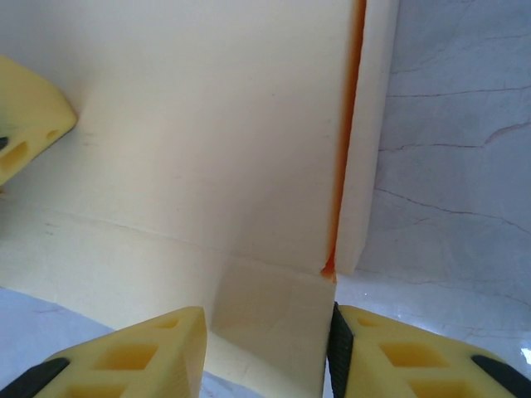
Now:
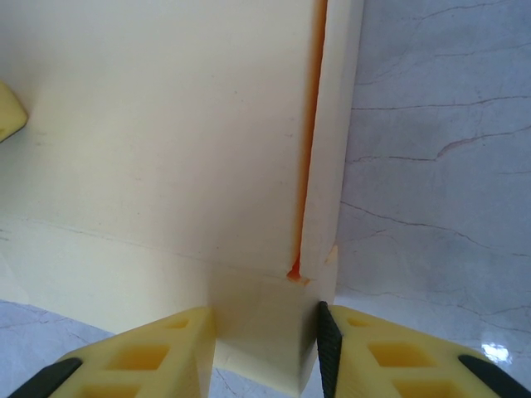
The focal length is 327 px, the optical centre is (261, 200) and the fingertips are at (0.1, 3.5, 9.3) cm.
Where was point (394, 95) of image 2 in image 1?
[440, 82]
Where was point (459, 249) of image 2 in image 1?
[507, 238]
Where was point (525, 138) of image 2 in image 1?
out of view
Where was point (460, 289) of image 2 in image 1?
[508, 279]
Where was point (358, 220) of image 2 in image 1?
[399, 208]
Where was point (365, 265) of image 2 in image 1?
[407, 253]
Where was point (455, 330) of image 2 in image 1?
[502, 320]
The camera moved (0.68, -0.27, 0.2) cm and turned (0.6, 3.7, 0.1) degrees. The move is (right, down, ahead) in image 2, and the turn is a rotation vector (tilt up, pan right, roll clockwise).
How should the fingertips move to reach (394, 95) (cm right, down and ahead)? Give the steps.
Same point in image 1: (440, 82)
Lens distortion: small
With the camera's turn undone = (440, 82) rotated by (-0.6, -3.7, -0.1) degrees = (413, 89)
Disparity in x = 413 - 394 = 19 px
Pixels from centre = 413 - 261 = 152 px
Depth = (focal length · move right - pixels from centre · move ahead) / disparity = (327 · 0.68 - 152 · 0.2) / 19 = (222.36 - 30.4) / 19 = 191.96 / 19 = 10.1 cm
Right of the camera = (x - centre x) · depth / focal length = (394 - 261) · 10.1 / 327 = 4.1 cm
Down from the camera = (y - centre y) · depth / focal length = (95 - 200) · 10.1 / 327 = -3.2 cm
Offset = (right, down, depth) - fingertips = (4.1, -3.2, 10.1) - (0.1, 3.5, 9.3) = (4.0, -6.7, 0.8) cm
Is that point where the fingertips would close? no
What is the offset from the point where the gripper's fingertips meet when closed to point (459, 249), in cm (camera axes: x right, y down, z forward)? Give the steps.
Same point in image 1: (507, 238)
Lens distortion: small
With the camera's turn undone = (507, 238) rotated by (-0.6, -3.7, -0.1) degrees = (476, 239)
Disparity in x = 476 - 459 = 17 px
Pixels from centre = 476 - 261 = 215 px
Depth = (focal length · move right - pixels from centre · move ahead) / disparity = (327 · 0.68 - 215 · 0.2) / 17 = (222.36 - 43) / 17 = 179.36 / 17 = 10.6 cm
Right of the camera = (x - centre x) · depth / focal length = (459 - 261) · 10.6 / 327 = 6.4 cm
Down from the camera = (y - centre y) · depth / focal length = (249 - 200) · 10.6 / 327 = 1.6 cm
Offset = (right, down, depth) - fingertips = (6.4, 1.6, 10.6) - (0.1, 3.5, 9.3) = (6.3, -1.9, 1.3) cm
Is that point where the fingertips would close? no
